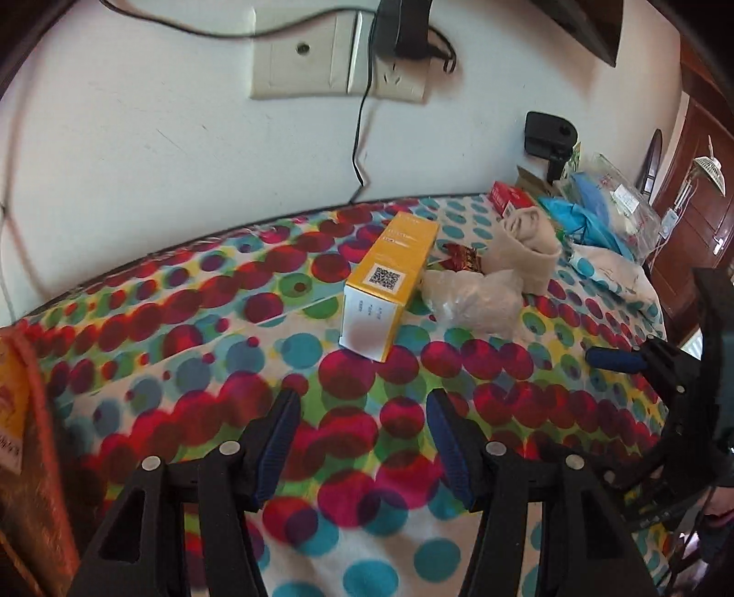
Operator: Ignore everything else; how wide is the yellow box at [378, 291]?
Robot: ~30 mm
Operator: Measure how far the spotted cloth at [161, 357] and the yellow box at [378, 291] are from each other.
Robot: ~137 mm
Operator: what depth is the yellow box at [378, 291] at
Robot: ~130 mm
